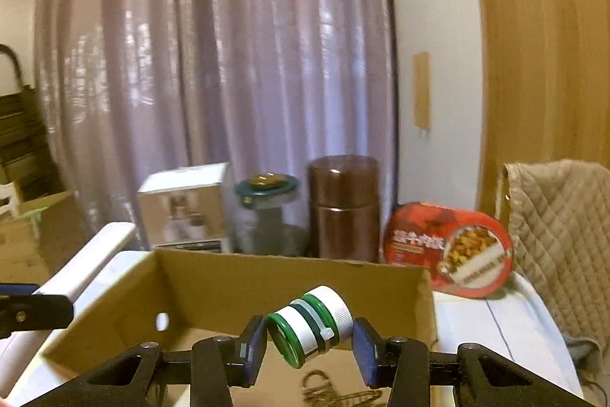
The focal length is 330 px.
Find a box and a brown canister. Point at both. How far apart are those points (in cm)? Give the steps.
Box: pixel (186, 205), depth ≈ 46.2 cm
Brown canister: pixel (343, 182), depth ≈ 44.9 cm
Difference in the image plane ≈ 23.0 cm
Depth difference = 46.2 − 44.9 = 1.3 cm
Total distance = √(difference in the image plane² + depth difference²) = √(23.0² + 1.3²) = 23.0 cm
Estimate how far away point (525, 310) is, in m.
0.42
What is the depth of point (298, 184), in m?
0.50
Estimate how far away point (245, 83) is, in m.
1.24
